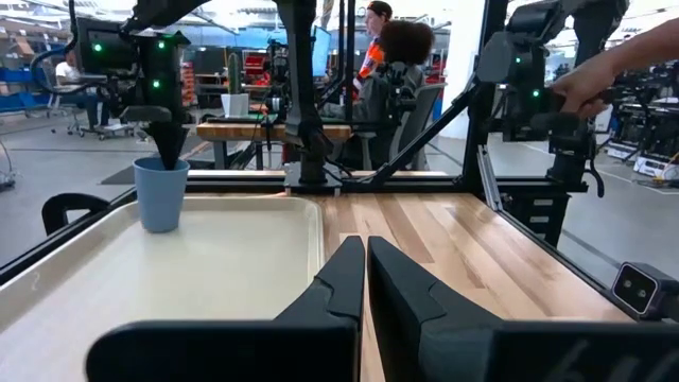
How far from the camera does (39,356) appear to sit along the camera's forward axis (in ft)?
1.017

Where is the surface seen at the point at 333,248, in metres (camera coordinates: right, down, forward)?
(-0.013, 0.084, 0.524)

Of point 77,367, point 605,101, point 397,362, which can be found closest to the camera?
point 397,362

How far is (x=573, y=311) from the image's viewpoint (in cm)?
38.8

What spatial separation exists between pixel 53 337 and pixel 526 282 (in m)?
0.535

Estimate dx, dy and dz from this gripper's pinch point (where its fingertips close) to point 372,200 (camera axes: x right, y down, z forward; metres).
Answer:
(0.055, -0.006, 0.617)

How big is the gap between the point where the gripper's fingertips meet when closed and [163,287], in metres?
0.390

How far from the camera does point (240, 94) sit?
1907 mm

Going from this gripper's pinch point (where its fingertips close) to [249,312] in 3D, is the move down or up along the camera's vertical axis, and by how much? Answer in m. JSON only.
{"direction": "down", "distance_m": 0.111}

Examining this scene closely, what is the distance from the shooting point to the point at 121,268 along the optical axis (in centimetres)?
45.1

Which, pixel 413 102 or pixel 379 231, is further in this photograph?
pixel 413 102

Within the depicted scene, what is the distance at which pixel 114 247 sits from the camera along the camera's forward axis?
1.659 feet

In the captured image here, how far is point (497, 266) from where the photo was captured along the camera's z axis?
483 mm

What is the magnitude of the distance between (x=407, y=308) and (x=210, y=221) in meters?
0.593

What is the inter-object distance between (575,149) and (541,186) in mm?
114

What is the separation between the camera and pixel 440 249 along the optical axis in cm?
52.7

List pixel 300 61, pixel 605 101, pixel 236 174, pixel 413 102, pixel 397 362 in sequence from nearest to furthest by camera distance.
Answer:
1. pixel 397 362
2. pixel 605 101
3. pixel 300 61
4. pixel 236 174
5. pixel 413 102

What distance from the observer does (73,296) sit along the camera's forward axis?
15.46 inches

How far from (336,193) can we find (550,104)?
42.6 cm

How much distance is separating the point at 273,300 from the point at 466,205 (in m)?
0.470

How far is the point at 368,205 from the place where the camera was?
0.698 m

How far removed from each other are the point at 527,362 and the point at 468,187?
79.6cm

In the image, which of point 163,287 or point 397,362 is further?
point 163,287

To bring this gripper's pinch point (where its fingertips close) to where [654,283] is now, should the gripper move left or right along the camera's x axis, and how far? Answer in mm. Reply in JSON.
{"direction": "right", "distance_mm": 331}

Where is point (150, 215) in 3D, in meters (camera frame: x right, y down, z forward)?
(-0.307, 0.035, 0.547)

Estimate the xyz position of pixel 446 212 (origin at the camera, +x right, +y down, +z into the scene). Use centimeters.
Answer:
(20.3, 3.7, 67.0)

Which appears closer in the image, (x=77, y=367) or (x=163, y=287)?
(x=77, y=367)
